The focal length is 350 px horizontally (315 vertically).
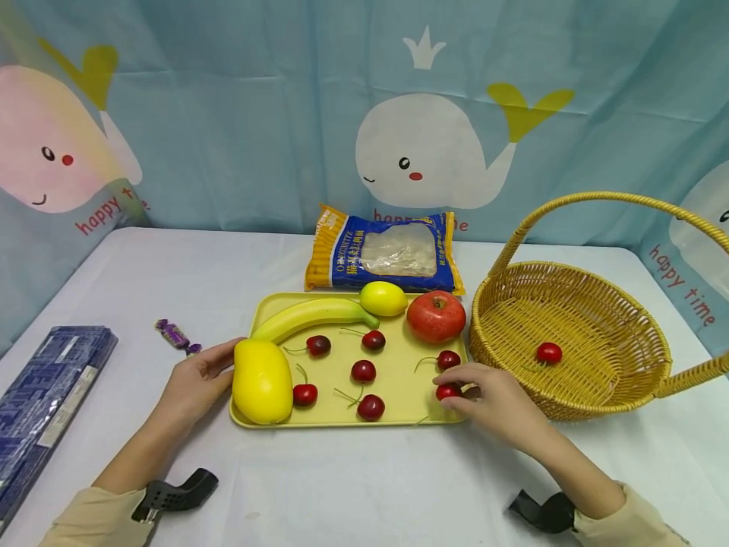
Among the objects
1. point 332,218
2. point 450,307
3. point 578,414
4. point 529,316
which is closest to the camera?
point 578,414

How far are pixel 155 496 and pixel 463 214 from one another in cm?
60.0

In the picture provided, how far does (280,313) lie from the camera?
19.83 inches

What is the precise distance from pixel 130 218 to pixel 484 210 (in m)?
0.67

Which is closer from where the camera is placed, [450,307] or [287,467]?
[287,467]

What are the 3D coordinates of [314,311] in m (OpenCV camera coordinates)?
(-0.069, 0.059, 0.504)

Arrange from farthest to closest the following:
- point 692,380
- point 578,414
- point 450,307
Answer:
point 450,307 > point 578,414 > point 692,380

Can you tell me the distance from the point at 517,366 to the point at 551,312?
5.17 inches

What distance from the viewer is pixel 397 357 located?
1.628 feet

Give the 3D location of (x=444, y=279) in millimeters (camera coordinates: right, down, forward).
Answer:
(129, 11, 562)

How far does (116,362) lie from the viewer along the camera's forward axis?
499mm

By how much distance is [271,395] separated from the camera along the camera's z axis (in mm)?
409

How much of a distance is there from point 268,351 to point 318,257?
0.612 feet

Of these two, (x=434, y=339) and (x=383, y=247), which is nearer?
(x=434, y=339)

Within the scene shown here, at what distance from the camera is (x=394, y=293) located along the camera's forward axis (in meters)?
0.52

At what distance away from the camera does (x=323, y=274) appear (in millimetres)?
565

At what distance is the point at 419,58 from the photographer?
1.495 ft

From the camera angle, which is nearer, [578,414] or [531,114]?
[578,414]

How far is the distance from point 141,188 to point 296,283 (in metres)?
0.33

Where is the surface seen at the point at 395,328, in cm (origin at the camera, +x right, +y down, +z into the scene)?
(4.8, 9.2, 53.2)

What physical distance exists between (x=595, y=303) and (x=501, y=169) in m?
0.28

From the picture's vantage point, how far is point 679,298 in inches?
22.73

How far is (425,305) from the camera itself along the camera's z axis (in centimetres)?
48.2
